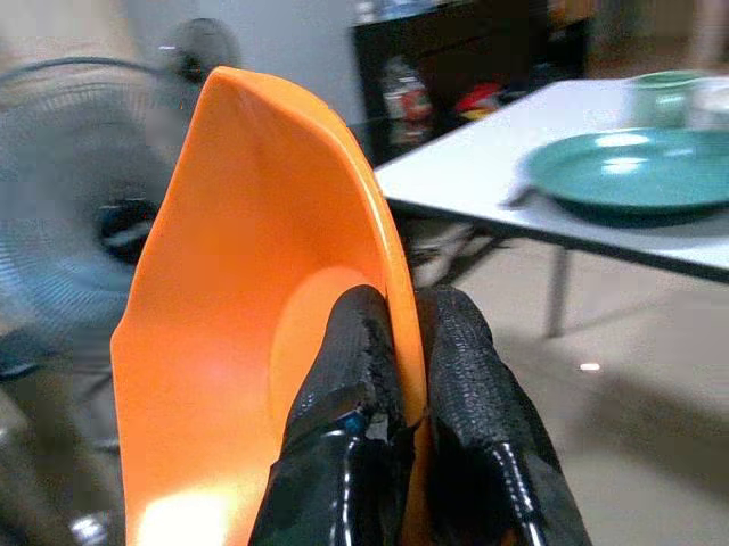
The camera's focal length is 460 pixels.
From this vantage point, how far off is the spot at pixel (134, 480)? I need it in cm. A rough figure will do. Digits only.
19

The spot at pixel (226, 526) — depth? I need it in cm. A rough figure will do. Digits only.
18

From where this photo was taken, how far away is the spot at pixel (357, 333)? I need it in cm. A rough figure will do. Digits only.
7

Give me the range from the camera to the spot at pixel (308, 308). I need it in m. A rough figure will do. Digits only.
0.17

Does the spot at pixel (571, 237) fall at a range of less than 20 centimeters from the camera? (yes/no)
No

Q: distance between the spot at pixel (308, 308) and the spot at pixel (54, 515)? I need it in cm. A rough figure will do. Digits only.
98

